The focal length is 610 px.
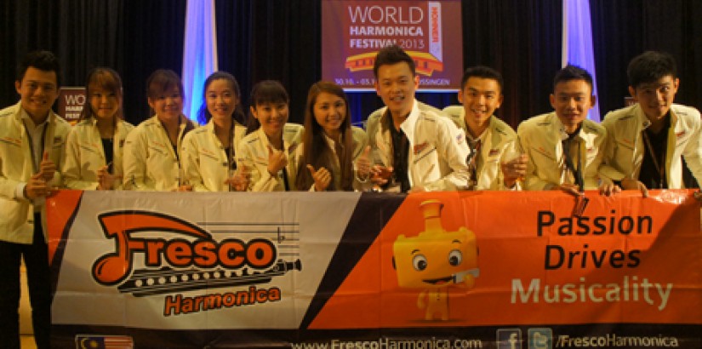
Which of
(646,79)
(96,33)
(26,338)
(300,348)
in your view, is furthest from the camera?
(96,33)

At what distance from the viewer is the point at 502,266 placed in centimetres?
322

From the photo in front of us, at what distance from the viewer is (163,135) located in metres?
4.18

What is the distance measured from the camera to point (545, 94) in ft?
29.6

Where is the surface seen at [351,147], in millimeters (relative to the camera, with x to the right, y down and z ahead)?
(5, -165, 3732)

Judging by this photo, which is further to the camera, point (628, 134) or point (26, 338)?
point (26, 338)

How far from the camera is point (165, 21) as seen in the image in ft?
28.7

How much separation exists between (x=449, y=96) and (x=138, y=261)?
655 centimetres

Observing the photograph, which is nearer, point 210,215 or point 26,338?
point 210,215

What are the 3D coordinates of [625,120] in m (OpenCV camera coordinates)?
(1.76, -0.35, 3.89)

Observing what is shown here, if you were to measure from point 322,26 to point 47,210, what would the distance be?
19.9ft

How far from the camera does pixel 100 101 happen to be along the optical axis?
13.1 feet

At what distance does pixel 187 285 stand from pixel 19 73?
1782 mm

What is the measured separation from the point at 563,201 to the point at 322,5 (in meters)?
6.20

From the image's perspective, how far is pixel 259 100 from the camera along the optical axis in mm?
3914

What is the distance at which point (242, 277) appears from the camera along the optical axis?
319 centimetres

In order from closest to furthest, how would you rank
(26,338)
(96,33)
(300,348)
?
1. (300,348)
2. (26,338)
3. (96,33)

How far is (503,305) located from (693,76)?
21.9ft

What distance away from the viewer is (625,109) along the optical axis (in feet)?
13.1

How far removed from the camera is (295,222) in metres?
3.23

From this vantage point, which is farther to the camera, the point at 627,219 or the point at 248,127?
the point at 248,127

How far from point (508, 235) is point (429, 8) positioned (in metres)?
6.13

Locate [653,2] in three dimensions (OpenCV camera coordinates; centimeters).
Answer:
(420, -239, 845)
